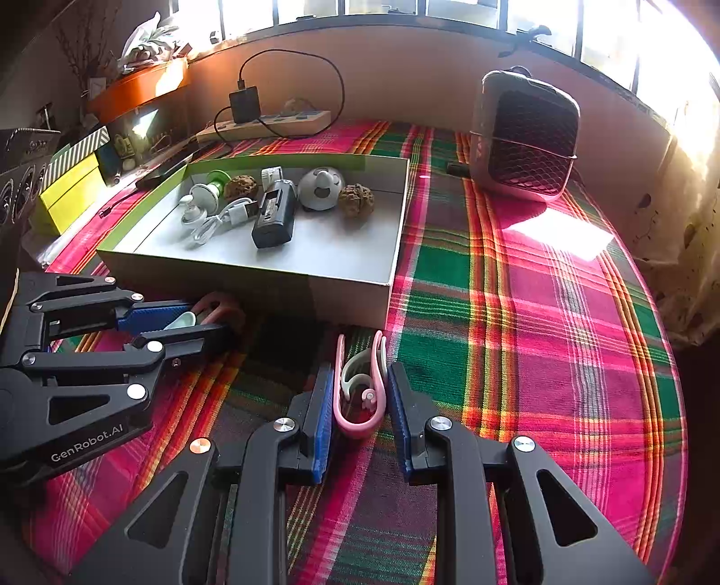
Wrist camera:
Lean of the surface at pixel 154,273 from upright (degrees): 0°
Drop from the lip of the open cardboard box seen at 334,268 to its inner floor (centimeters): 3.4 cm
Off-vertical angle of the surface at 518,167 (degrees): 4°
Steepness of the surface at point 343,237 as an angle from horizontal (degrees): 1°
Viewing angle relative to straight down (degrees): 41°
